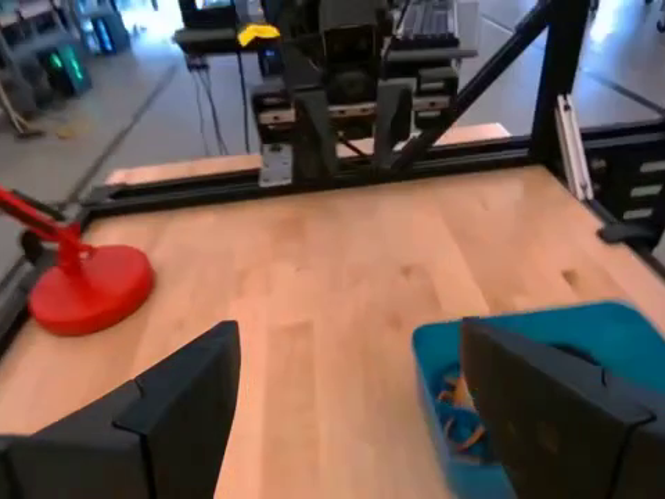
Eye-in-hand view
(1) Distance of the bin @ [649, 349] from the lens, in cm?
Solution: 35.2 cm.
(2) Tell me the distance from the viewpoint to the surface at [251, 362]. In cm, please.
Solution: Looks like 44.0 cm.
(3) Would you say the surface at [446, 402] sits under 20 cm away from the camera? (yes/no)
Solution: No
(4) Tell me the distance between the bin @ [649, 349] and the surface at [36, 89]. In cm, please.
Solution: Best guess: 499.8 cm.
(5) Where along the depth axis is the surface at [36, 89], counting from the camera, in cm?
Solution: The camera is 401.9 cm from the surface at [36, 89].
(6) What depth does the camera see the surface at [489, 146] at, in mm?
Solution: I'd say 757 mm.
